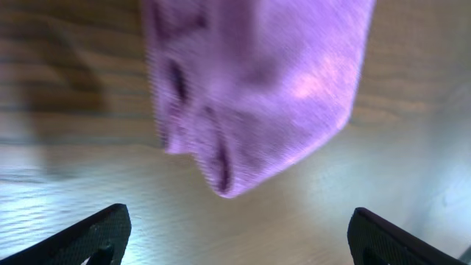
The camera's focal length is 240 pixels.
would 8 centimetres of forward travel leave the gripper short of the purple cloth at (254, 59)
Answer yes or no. no
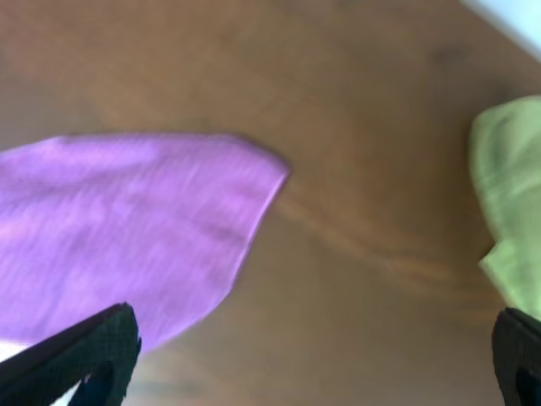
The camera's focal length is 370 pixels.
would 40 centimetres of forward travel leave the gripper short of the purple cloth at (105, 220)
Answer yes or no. no
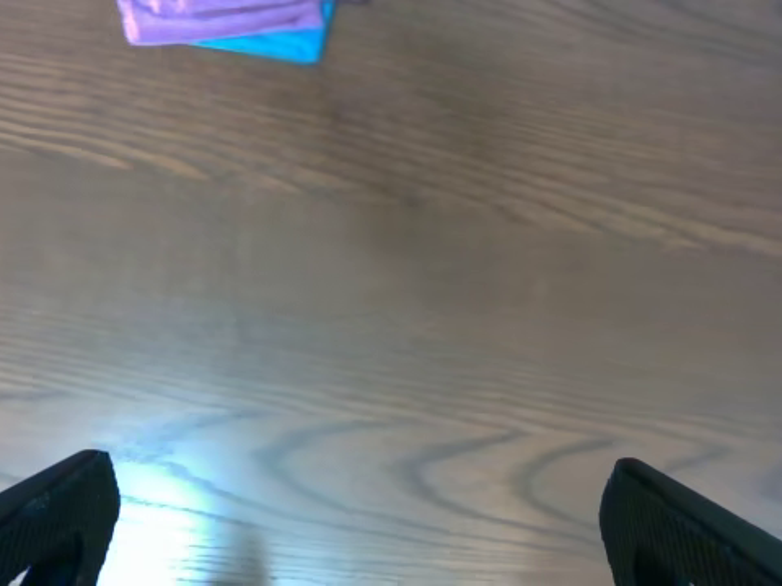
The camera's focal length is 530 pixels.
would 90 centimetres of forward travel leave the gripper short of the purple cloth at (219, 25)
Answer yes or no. no
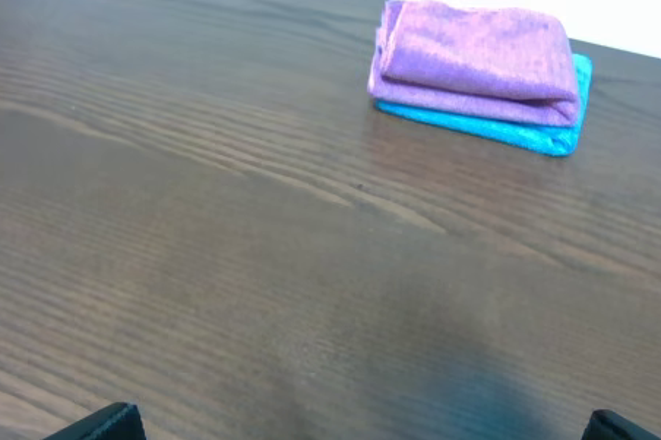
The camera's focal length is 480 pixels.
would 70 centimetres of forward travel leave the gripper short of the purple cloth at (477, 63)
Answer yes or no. no
